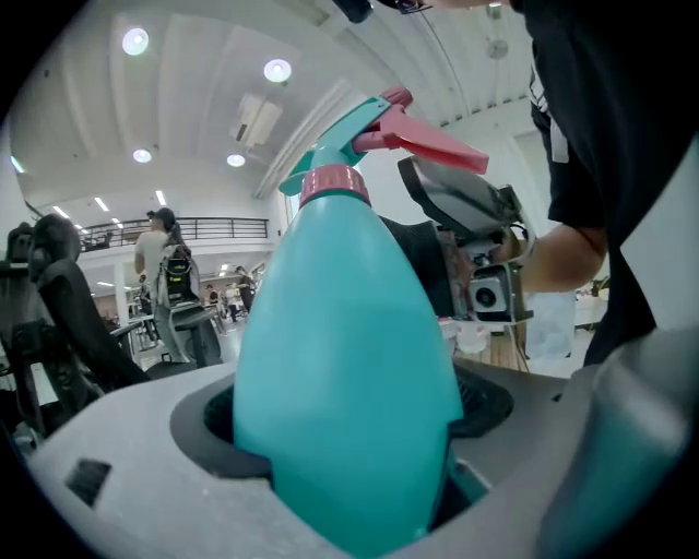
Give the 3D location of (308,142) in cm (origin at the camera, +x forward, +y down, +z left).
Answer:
(363.2, -369.6, 111.0)

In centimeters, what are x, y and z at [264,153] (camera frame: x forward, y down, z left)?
(426.4, -411.8, 277.3)

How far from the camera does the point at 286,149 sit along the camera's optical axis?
383.0 centimetres

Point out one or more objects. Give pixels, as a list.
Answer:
- pink ring (333, 185)

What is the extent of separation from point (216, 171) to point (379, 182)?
18.534 ft

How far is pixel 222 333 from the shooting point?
3.388 meters

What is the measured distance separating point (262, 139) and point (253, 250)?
3667mm

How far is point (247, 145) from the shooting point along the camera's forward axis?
3584mm

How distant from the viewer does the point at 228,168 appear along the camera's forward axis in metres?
4.415

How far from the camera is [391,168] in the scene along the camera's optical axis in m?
2.403

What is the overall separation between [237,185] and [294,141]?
2.791 meters

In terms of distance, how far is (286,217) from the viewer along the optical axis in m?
5.355

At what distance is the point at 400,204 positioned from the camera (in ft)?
8.006

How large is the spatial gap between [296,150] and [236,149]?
1.989m

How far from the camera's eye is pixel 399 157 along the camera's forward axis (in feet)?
7.443
